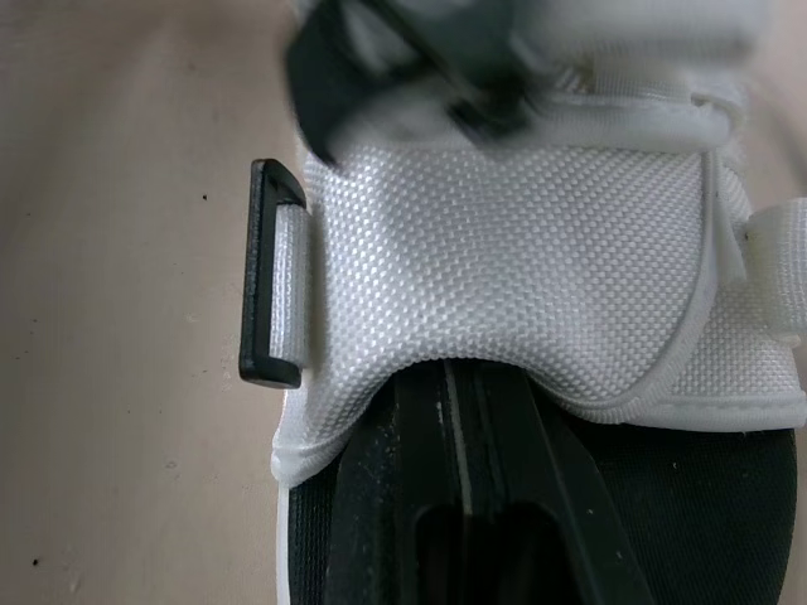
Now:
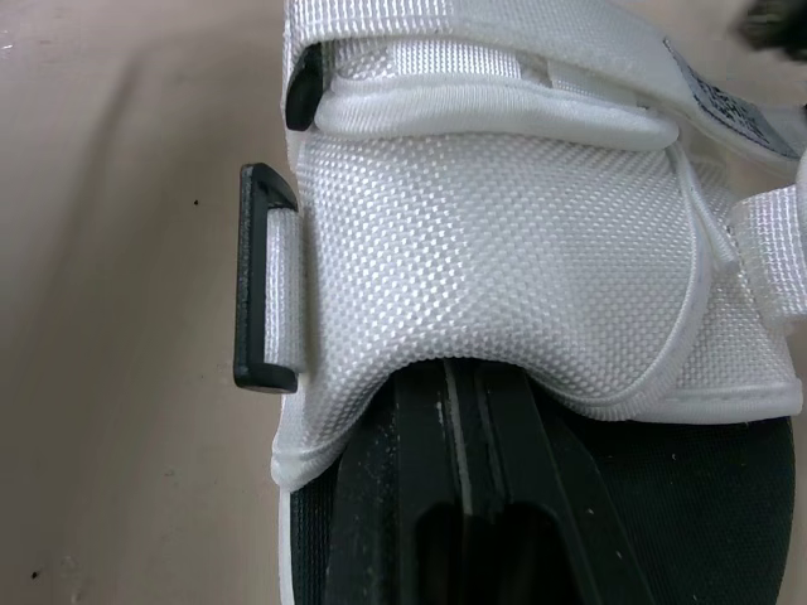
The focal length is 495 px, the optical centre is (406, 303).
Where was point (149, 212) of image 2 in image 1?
[156, 202]
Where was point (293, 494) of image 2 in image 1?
[292, 490]
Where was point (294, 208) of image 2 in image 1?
[302, 205]
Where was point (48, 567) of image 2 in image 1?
[48, 556]
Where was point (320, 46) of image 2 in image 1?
moved
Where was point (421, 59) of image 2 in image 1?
moved
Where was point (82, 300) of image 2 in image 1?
[87, 289]
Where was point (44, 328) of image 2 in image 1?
[49, 316]
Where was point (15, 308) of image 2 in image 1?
[20, 295]
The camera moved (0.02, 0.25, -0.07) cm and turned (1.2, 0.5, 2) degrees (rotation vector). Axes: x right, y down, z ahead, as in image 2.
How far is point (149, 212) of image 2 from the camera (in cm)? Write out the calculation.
Same point in image 1: (156, 202)
Lens distortion: small
With the camera's turn undone = (156, 202) rotated by (-1.2, -0.5, -2) degrees = (148, 221)
Shift in y = 221 - 212 = 9 px, too small to triangulate
Estimated depth ≈ 12.8 cm
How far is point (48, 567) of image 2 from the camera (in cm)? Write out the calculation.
Same point in image 1: (48, 556)
Lens distortion: small
With the camera's turn undone = (48, 556) rotated by (-1.2, -0.5, -2) degrees = (47, 584)
Shift in y = 584 - 567 = 17 px
Pixels from centre = 584 - 303 = 281 px
Depth = (focal length × move down - pixels from centre × move ahead) / shift = (495 × 0.25 - 281 × (-0.07)) / 17 = (123.75 - (-19.67)) / 17 = 143.42 / 17 = 8.4 cm
